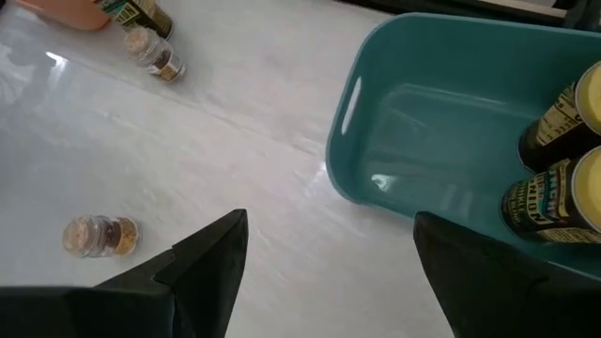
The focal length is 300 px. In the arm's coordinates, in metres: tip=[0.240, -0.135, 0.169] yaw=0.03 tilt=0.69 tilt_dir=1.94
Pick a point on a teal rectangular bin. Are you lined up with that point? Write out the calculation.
Teal rectangular bin: pixel (451, 104)
Where the gripper would land, going straight down: (369, 243)
Offset right in the picture: about 0.081 m
Offset up in the picture: about 0.123 m
Picture right, in the arm's axes = (cos(yaw), sin(yaw)) = (cos(0.03), sin(0.03)) = (1.000, 0.030)
Picture up, in the arm's axes = (-sin(yaw), cos(yaw)) = (-0.030, 1.000)
Move = offset right * picture right + offset up * picture up = 0.081 * (1.000, 0.030) + 0.123 * (-0.030, 1.000) = (0.077, 0.125) m
Target = tip + move = (0.240, -0.135) + (0.077, 0.125) = (0.317, -0.010) m
Length of the move = sqrt(0.077^2 + 0.125^2) = 0.147 m
Lined up (within 0.02 m)? 0.147 >= 0.02, so no
